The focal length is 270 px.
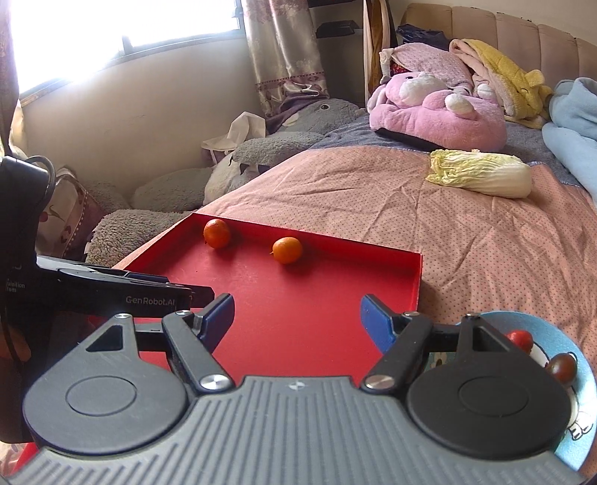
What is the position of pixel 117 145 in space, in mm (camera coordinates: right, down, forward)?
(-801, -389, 1001)

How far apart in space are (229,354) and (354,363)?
0.386 feet

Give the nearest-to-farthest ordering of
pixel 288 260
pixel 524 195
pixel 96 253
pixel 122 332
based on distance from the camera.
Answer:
pixel 122 332 → pixel 288 260 → pixel 524 195 → pixel 96 253

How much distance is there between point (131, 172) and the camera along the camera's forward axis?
3.560ft

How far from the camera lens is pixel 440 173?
471mm

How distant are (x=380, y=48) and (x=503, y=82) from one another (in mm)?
636

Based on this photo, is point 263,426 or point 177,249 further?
point 177,249

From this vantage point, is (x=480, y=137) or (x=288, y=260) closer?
(x=288, y=260)

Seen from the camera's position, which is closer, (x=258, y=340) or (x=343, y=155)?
(x=258, y=340)

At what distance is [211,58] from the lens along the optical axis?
4.028 feet

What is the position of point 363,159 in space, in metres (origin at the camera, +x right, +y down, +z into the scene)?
(0.138, -0.156, 0.562)

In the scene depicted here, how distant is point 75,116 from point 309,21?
129.5 centimetres

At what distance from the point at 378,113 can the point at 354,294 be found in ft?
1.756

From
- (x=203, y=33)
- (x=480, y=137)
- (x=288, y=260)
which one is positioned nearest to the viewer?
(x=288, y=260)

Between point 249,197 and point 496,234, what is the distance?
41.2cm

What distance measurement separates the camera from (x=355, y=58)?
1671 mm

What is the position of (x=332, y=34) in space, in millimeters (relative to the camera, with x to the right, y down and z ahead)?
(217, -1263, 1428)

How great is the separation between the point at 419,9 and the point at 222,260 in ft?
6.570

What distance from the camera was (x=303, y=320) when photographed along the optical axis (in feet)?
0.899

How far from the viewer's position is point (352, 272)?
0.320m

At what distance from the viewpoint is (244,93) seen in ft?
4.789

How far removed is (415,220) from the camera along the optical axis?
388mm

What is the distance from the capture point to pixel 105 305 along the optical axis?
12.4cm
